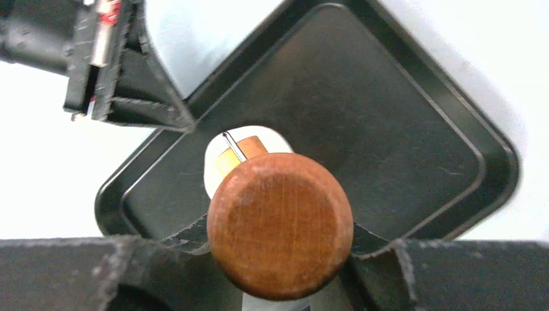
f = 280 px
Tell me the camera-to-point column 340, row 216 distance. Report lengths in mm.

76 mm

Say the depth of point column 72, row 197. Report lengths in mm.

326 mm

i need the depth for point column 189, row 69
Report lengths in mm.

284 mm

